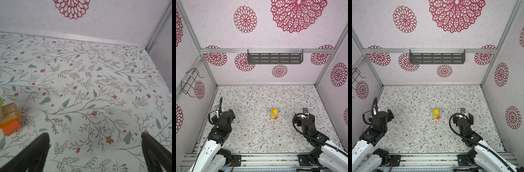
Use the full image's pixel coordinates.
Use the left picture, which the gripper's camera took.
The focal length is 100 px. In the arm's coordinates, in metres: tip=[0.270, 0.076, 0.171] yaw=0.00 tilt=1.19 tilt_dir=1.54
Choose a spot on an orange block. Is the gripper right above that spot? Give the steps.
Orange block: pixel (11, 127)
Spot straight below the gripper: (89, 158)
Offset right in the image ≈ -0.171 m
Offset up in the image ≈ 0.046 m
Image right, in the arm's axes = (cos(yaw), sin(yaw)) = (cos(0.00), sin(0.00)) = (1.000, 0.000)
Image up, in the arm's axes = (-sin(yaw), cos(yaw)) = (0.000, 1.000)
Move = offset right · image right + offset up · image up = -0.171 · (1.000, 0.000) + 0.046 · (0.000, 1.000) = (-0.171, 0.046) m
New position = tip + move = (0.270, 0.076) + (-0.171, 0.046) = (0.099, 0.122) m
Length of the move = √((-0.171)² + 0.046²) = 0.177 m
Lined up (within 0.02 m)? 0.177 ≥ 0.02, so no
